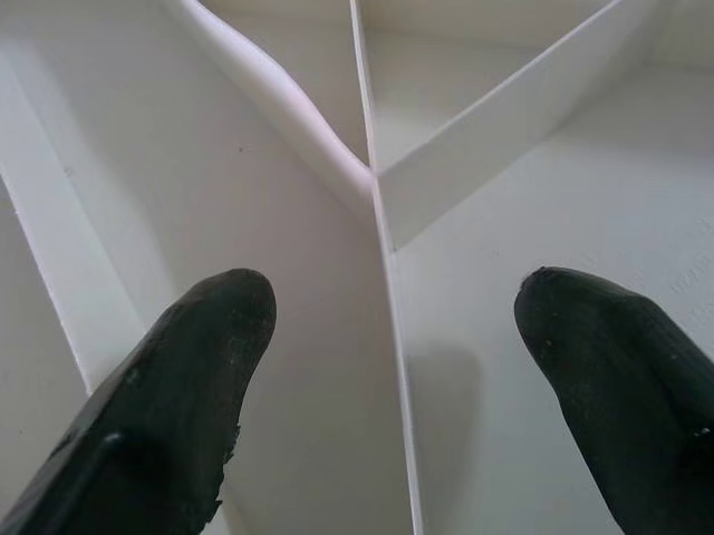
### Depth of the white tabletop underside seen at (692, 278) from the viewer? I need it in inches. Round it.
It's about 5 in away.

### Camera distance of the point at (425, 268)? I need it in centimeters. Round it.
13 cm.

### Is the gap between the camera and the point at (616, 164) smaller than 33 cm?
yes

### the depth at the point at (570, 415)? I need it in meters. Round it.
0.08 m from the camera.

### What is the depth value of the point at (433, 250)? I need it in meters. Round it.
About 0.13 m.

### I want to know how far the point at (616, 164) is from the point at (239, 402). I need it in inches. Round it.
The distance is about 5 in.

